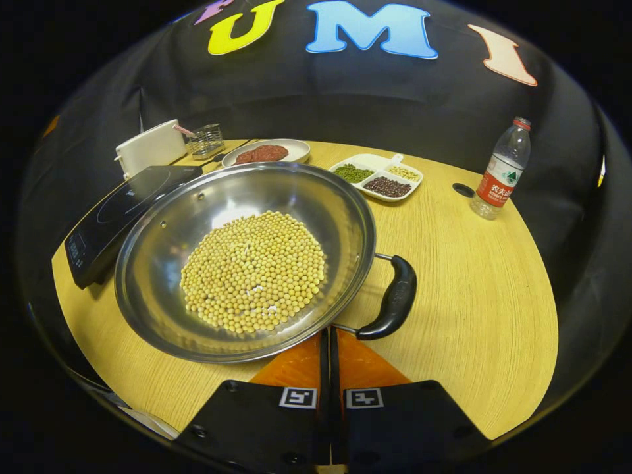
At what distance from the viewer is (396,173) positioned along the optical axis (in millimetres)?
390

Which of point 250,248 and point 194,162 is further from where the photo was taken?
point 194,162

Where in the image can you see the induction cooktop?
(124, 204)

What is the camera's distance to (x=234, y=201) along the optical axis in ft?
0.903

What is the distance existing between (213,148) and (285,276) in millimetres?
551

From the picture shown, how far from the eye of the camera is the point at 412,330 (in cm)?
17.2

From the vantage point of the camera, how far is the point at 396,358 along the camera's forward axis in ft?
0.501

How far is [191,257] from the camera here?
0.752ft

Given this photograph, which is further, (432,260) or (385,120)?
(385,120)

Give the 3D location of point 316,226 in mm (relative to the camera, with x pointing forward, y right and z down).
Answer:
(246, 1, -13)

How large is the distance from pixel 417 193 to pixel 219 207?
33.6cm

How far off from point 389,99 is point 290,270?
53.9 centimetres

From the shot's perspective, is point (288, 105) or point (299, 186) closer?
point (299, 186)

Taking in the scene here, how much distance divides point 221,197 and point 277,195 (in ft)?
0.264

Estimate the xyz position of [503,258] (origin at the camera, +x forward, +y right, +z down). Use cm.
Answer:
(22.2, 27.8, 3.4)

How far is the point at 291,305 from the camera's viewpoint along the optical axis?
0.621 ft

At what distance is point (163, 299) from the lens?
0.570 ft

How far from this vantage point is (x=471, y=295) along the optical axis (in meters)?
0.191
